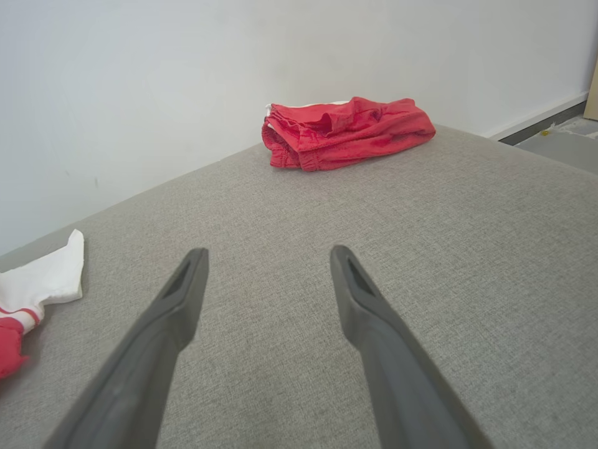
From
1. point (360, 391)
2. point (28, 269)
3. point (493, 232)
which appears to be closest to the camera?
point (360, 391)

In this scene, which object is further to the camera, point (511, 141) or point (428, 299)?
point (511, 141)

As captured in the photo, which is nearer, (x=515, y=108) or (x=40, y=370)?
(x=40, y=370)

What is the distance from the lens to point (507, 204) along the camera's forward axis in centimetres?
23.4

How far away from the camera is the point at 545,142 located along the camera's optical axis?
868 mm

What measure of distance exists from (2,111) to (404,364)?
0.686 metres

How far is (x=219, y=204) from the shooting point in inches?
12.55

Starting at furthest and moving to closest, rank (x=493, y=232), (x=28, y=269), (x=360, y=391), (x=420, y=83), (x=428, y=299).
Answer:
(x=420, y=83)
(x=28, y=269)
(x=493, y=232)
(x=428, y=299)
(x=360, y=391)

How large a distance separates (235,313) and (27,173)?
56.9cm

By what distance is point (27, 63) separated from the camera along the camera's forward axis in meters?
0.460

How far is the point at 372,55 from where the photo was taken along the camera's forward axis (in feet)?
2.165

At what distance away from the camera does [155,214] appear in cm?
34.3

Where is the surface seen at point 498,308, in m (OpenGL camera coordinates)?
(0.110, -0.046, -0.170)

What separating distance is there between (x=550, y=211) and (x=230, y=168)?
1.098 feet

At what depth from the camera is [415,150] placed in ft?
1.068

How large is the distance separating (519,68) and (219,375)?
3.255 feet

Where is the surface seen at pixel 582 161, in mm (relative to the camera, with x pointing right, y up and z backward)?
(681, 152, -759)

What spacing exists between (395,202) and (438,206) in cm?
3.2

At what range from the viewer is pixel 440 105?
763 millimetres

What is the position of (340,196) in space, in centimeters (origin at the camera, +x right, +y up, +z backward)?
(3.7, 2.5, -28.0)

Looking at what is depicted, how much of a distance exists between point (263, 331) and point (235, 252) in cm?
8.3

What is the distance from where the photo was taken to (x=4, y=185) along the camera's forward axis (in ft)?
1.664

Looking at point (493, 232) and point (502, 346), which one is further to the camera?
point (493, 232)
